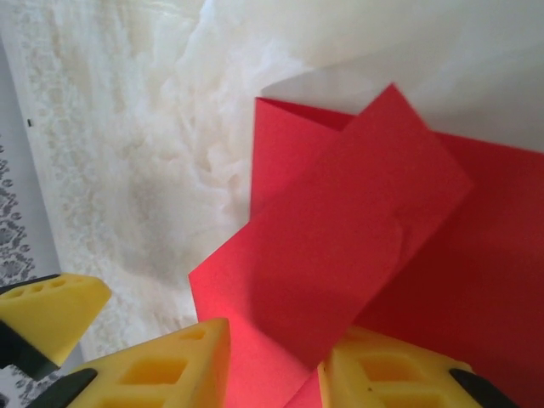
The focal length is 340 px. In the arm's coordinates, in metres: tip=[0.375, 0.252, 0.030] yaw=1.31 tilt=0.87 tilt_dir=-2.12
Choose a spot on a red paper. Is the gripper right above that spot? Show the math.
Red paper: at (297, 274)
Spot straight below the gripper: (274, 333)
Error right in the picture ≈ 0.011 m
Error up in the picture ≈ 0.022 m
Picture right, in the arm's axes = (cos(yaw), sin(yaw)) = (cos(1.31), sin(1.31)) = (0.258, 0.966)
Picture up, in the arm's axes = (-sin(yaw), cos(yaw)) = (-0.966, 0.258)
Move = error right × picture right + error up × picture up = 0.011 × (0.258, 0.966) + 0.022 × (-0.966, 0.258) = (-0.018, 0.016) m
New position = tip + move = (0.375, 0.252) + (-0.018, 0.016) = (0.357, 0.268) m
Length of the move = √((-0.018)² + 0.016²) = 0.024 m
Lined up (within 0.02 m)? 0.024 ≥ 0.02, so no
